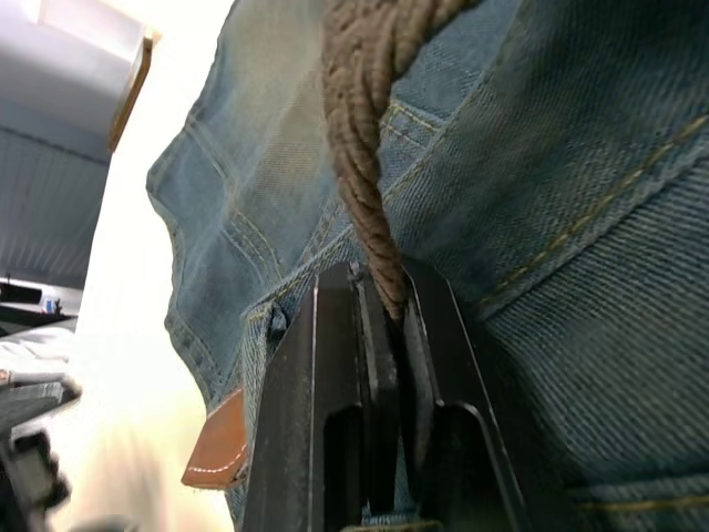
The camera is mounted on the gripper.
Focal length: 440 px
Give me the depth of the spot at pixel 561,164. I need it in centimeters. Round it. It's roughly 8 centimeters from the lens.
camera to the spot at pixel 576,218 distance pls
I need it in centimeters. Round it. It's roughly 8 centimeters from the lens.
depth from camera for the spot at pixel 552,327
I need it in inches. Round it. I'd say 3 inches.
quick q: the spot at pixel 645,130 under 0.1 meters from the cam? Yes.
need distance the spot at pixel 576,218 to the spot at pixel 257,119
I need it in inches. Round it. The distance is about 7 inches.
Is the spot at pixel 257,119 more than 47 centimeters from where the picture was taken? No.
